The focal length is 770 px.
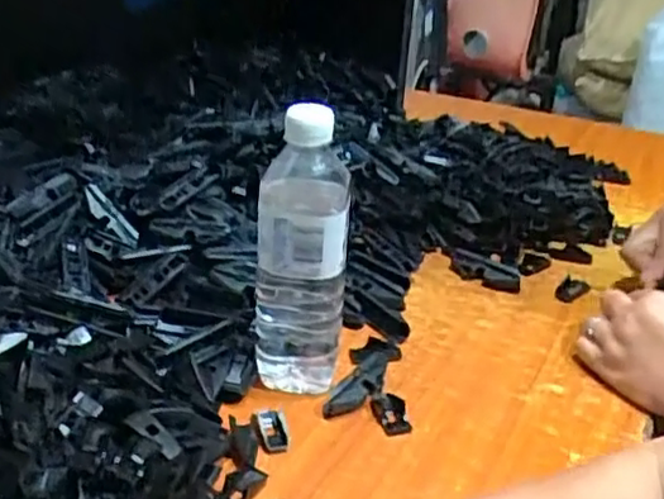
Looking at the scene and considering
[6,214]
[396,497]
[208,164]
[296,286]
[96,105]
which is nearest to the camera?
[396,497]

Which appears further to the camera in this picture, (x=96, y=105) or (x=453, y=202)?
(x=96, y=105)

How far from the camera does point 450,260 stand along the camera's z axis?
786 millimetres

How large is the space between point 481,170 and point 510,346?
13.18 inches

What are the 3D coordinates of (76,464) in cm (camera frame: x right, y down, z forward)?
(-14.8, 12.5, 44.2)

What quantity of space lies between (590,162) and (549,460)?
618 mm

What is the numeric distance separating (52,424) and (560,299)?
1.612ft

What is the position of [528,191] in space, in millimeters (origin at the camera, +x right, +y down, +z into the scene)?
(228, -67, 908)

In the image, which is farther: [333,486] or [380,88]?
[380,88]

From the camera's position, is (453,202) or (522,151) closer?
(453,202)

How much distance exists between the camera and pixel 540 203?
0.892m

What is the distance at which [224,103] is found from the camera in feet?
3.471

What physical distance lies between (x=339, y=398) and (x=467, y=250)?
27.4 centimetres

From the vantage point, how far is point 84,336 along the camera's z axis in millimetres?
566

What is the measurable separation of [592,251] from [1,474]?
0.628 m

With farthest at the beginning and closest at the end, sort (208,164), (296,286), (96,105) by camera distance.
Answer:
(96,105), (208,164), (296,286)

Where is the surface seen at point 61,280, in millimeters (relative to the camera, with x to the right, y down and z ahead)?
(-237, 27, 665)

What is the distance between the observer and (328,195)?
548mm

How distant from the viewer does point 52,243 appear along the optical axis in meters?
0.699

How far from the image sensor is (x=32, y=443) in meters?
0.444

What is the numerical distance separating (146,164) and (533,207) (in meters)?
0.428

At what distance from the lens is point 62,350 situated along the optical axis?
0.544 meters

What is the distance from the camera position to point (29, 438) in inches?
17.58
